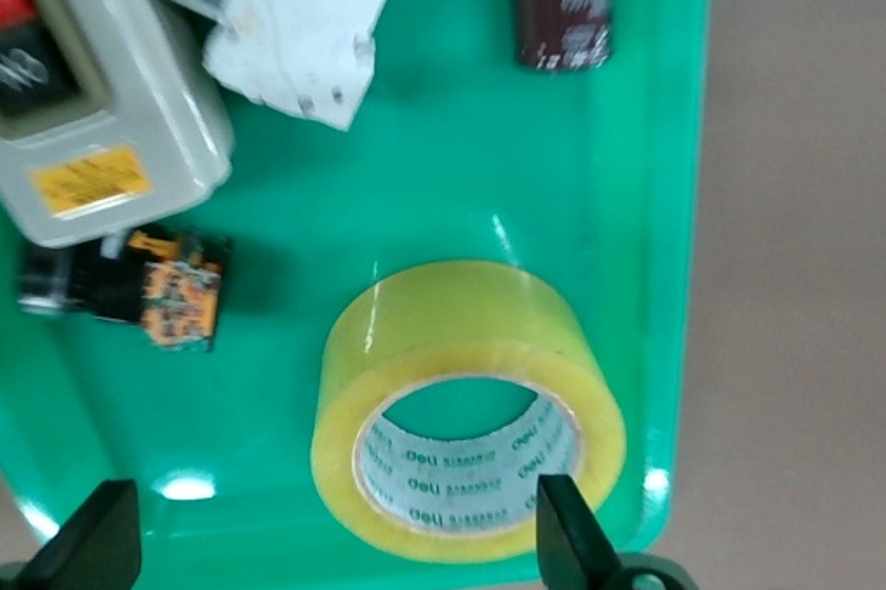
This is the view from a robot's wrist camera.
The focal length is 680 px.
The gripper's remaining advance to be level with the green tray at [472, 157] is 8 cm.
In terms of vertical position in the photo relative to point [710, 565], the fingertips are further up.
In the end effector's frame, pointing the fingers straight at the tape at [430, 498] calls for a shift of 3 cm to the right and 5 cm down.
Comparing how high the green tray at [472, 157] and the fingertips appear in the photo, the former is higher.
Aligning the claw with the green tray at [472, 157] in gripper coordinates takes 4 cm to the right and 8 cm up.
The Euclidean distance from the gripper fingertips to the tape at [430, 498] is 12 cm.
